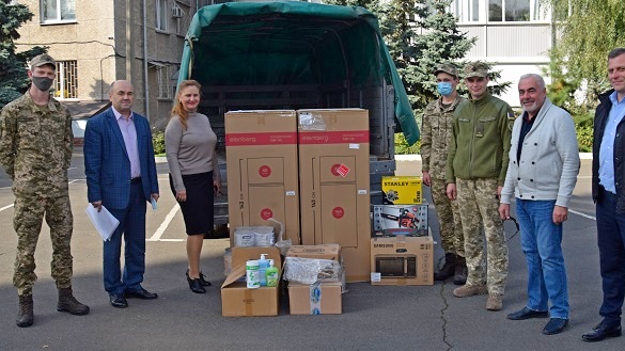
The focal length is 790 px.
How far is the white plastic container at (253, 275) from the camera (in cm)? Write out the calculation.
Edge pixels: (252, 259), (253, 288)
Physical size ≈ 24.1 cm
Size in pixels = √((253 - 252)² + (288 - 259)²) = 29 px
Depth = focal length · physical size / size in pixels = 790 · 24.1 / 29 = 656.5 cm
